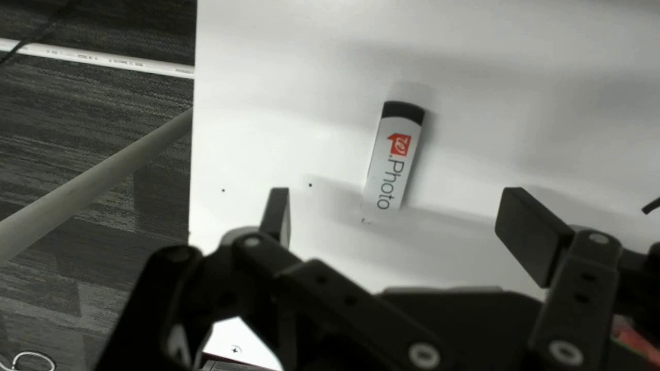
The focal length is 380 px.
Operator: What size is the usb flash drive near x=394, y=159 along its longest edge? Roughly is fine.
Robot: 2 inches
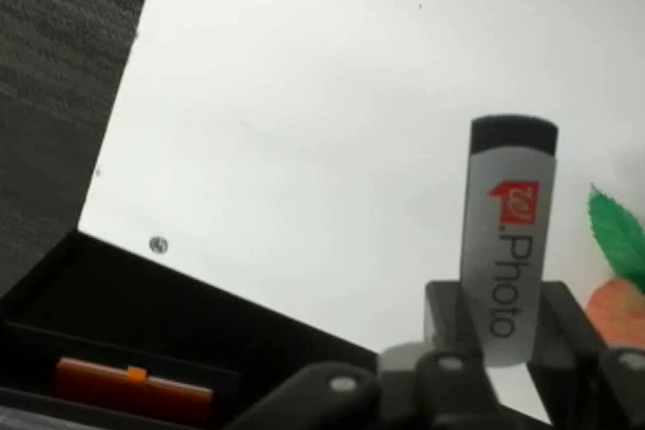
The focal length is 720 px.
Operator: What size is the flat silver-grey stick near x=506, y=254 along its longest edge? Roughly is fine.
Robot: 2 inches
